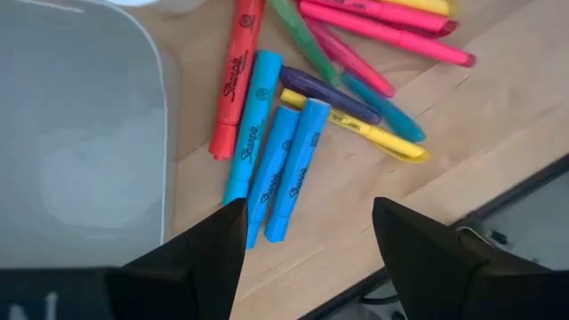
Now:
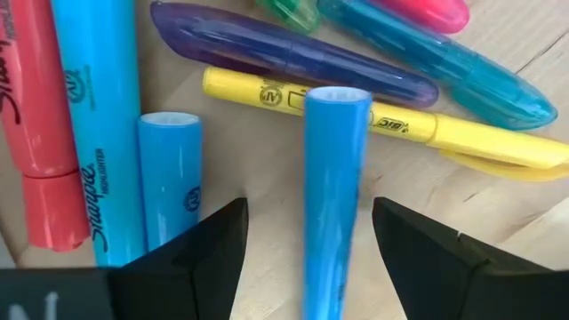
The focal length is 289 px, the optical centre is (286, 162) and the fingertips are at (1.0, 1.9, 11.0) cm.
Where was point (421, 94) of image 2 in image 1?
[374, 119]
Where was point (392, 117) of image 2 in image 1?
[355, 122]
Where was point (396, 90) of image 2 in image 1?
[364, 115]
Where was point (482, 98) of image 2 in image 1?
[397, 125]
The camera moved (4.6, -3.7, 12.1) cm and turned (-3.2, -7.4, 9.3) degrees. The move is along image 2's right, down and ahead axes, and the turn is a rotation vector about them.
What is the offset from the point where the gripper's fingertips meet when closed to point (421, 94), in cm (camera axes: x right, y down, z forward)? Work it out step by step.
In image 1: (374, 119)
Lens distortion: small, but the point shifts too little to triangulate reliably
Estimated depth ≈ 9.1 cm
Right of the camera = (x − centre x) × depth ÷ focal length = (421 − 286) × 9.1 ÷ 289 = 4.3 cm
Down from the camera = (y − centre y) × depth ÷ focal length = (94 − 162) × 9.1 ÷ 289 = -2.1 cm
From the fingertips = (right, down, depth) − fingertips = (4.3, -2.1, 9.1) − (1.0, 1.9, 11.0) = (3.3, -4.0, -1.9) cm
Between the fingers? no
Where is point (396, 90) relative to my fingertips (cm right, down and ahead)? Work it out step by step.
In image 1: (364, 115)
Lens distortion: small, but the point shifts too little to triangulate reliably
Estimated depth ≈ 9.0 cm
Right of the camera = (x − centre x) × depth ÷ focal length = (396 − 286) × 9.0 ÷ 289 = 3.4 cm
Down from the camera = (y − centre y) × depth ÷ focal length = (90 − 162) × 9.0 ÷ 289 = -2.2 cm
From the fingertips = (right, down, depth) − fingertips = (3.4, -2.2, 9.0) − (1.0, 1.9, 11.0) = (2.4, -4.1, -2.0) cm
Between the fingers? no
